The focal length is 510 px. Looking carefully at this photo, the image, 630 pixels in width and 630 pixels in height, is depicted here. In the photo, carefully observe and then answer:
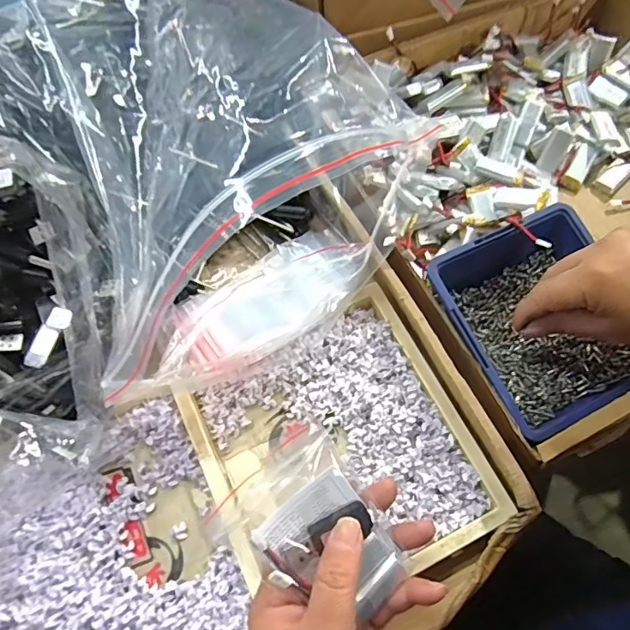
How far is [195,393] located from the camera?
1.213 ft

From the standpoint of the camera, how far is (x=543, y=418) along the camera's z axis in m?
0.315

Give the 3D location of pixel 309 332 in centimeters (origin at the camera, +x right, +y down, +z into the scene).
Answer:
(-0.1, 1.5, 37.7)

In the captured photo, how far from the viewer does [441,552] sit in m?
0.288

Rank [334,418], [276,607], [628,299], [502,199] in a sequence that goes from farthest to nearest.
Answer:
[502,199] > [334,418] > [628,299] > [276,607]

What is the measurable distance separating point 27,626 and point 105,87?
35.0 centimetres

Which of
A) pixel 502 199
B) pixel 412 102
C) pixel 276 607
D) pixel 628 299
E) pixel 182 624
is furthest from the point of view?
pixel 412 102

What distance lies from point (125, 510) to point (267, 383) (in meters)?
0.122

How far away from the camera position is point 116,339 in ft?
1.117

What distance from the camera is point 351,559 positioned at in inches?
8.79

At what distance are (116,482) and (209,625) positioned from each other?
0.377ft

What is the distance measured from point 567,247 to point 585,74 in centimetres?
20.6

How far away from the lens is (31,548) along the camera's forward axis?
1.066ft

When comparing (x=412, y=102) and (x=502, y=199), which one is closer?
(x=502, y=199)

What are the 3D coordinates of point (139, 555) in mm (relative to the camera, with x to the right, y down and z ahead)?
(-109, 155, 327)

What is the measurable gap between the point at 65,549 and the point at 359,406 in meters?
0.204

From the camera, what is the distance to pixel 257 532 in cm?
22.7

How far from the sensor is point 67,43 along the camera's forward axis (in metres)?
0.407

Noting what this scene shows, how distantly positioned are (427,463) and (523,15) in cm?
43.2

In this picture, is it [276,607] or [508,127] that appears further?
[508,127]

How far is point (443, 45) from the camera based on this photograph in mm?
477

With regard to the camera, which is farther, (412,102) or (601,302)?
(412,102)

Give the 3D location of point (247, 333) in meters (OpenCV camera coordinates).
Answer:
(-0.044, 0.016, 0.367)
